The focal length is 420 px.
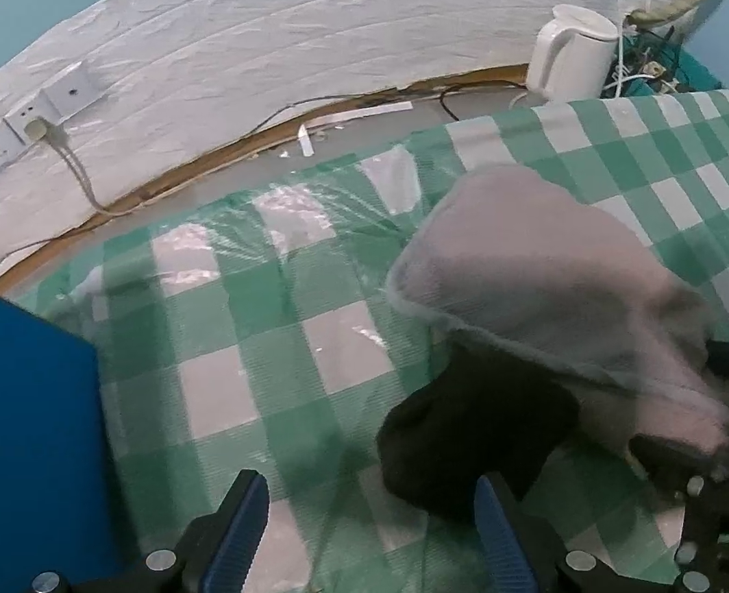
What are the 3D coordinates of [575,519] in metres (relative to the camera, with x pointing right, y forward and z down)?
(0.089, 0.141, 0.089)

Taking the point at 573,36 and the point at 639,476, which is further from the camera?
the point at 573,36

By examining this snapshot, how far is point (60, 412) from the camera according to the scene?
12.9 centimetres

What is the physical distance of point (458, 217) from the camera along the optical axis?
0.18m

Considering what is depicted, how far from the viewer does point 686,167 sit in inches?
8.67

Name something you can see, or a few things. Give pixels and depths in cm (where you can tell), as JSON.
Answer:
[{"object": "kettle", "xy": [571, 54], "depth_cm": 55.4}, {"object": "white brick-pattern wall", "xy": [303, 30], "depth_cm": 58.6}, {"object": "sockets", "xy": [22, 133]}]

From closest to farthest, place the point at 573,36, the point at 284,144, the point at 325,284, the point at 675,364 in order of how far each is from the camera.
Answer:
1. the point at 675,364
2. the point at 325,284
3. the point at 573,36
4. the point at 284,144

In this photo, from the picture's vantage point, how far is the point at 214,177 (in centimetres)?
73.7

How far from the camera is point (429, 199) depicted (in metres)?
0.20

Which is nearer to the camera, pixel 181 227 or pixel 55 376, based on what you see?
pixel 55 376

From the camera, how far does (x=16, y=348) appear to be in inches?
4.55

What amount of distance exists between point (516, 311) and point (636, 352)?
2.05 inches

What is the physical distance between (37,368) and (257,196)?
0.13m

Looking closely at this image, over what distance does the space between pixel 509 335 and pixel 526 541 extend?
0.09m

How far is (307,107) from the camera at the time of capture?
0.73 meters

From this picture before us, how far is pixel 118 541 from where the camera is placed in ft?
0.43

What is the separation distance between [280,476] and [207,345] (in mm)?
65

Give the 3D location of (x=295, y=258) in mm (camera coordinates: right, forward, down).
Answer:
(-31, 192, -18)
